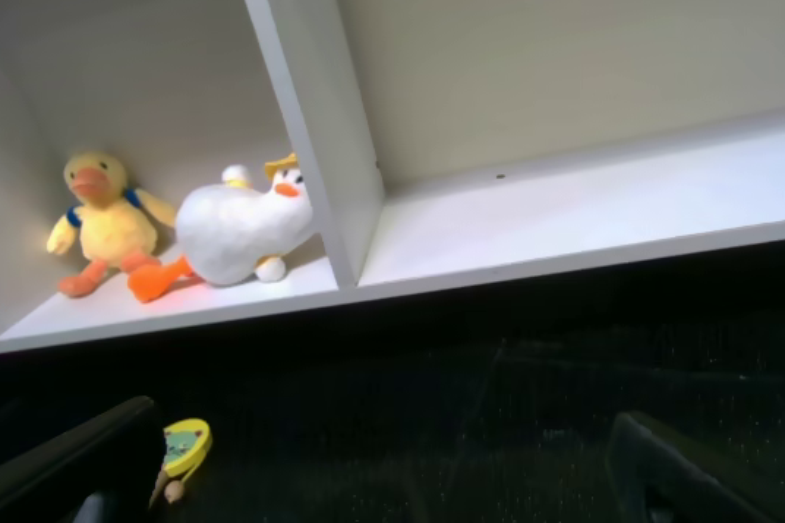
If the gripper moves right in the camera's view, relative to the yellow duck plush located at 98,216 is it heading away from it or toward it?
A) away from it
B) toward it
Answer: A
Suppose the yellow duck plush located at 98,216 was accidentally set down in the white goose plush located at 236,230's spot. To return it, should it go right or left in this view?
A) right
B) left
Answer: B
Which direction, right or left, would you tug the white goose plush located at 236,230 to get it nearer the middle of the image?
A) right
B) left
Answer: A
